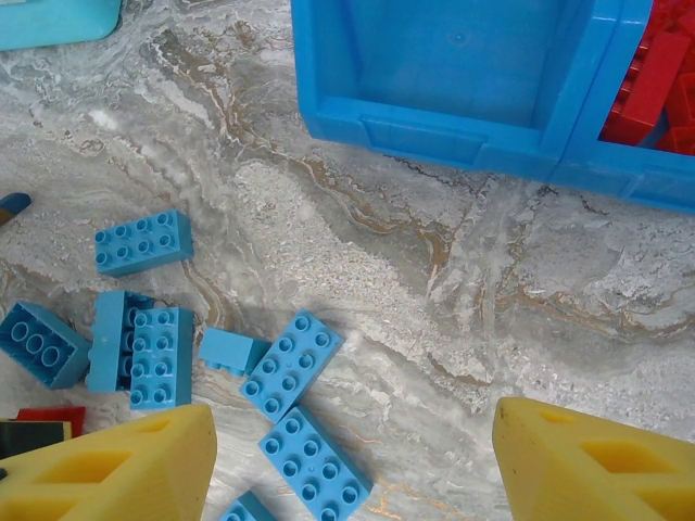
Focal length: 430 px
[request] How far must the arm move sideways so the gripper is aligned with the bright blue plastic tray at pixel <29, 22>?
[reply] 10.4 inches to the left
[request] What is the current distance between the fingertips and the red lego at pixel <641, 100>?
[reply] 10.3 inches
[request] how much further does the gripper need to advance to be level with the bright blue plastic tray at pixel <29, 22>
[reply] 13.1 inches
